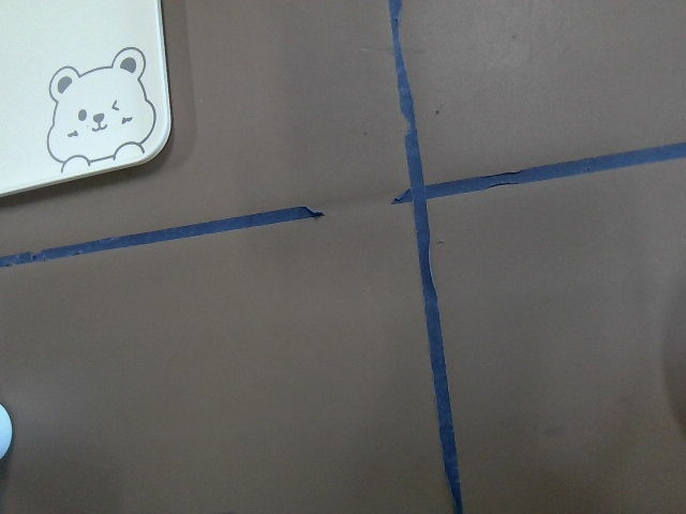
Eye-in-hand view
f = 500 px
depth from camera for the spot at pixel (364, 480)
35.3cm
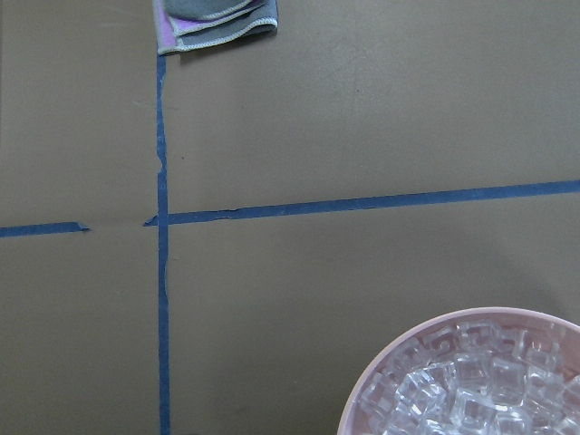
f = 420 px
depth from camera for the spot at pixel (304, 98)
39.2cm
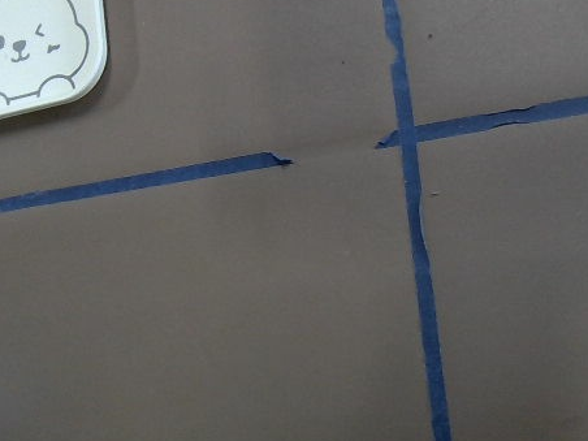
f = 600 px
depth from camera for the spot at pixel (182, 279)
39.6cm
